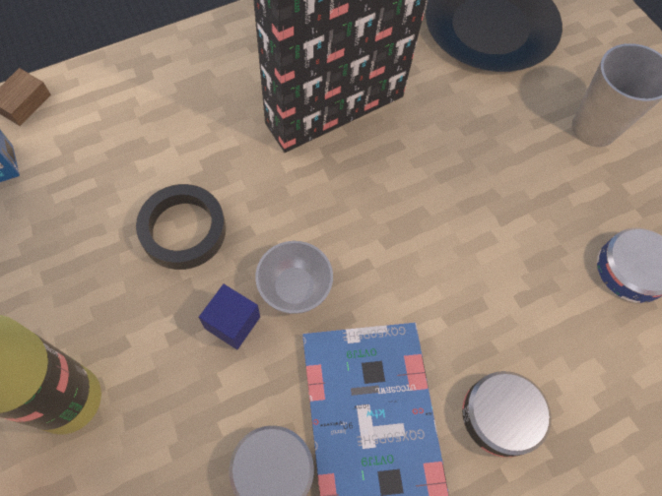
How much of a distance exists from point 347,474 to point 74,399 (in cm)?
28.4

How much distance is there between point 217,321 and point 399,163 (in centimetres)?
32.1

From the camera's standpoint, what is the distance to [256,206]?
739 millimetres

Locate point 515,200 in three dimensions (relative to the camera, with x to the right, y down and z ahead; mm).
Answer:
(235, -61, 759)

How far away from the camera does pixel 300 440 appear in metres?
0.594

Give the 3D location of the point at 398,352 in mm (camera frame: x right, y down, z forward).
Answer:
(75, 117, 657)

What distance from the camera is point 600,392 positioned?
0.663 metres

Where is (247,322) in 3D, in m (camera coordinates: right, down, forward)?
(-0.091, 0.081, 0.636)

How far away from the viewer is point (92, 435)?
2.019 feet

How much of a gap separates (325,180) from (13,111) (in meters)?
0.422

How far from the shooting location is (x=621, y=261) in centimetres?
69.1

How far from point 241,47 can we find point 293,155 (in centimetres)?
20.1

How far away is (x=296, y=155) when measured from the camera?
77.3 centimetres

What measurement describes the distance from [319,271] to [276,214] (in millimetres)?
100

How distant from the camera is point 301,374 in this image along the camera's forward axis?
654 millimetres

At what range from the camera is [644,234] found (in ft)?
2.319

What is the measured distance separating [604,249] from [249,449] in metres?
0.470

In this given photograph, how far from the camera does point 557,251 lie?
732 mm
